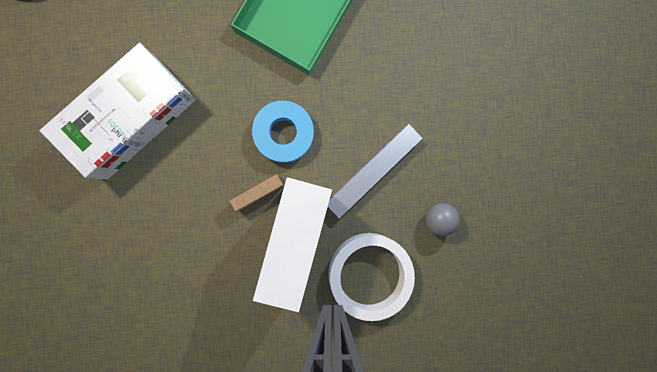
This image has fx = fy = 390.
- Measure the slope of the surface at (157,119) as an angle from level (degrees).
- 90°
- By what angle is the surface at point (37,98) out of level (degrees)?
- 0°
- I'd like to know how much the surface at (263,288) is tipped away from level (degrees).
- 0°
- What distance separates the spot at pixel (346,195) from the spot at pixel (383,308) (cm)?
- 13.9 cm
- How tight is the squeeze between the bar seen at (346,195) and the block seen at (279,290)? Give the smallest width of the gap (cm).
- 0.4 cm
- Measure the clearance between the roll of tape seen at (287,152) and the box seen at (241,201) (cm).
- 1.5 cm
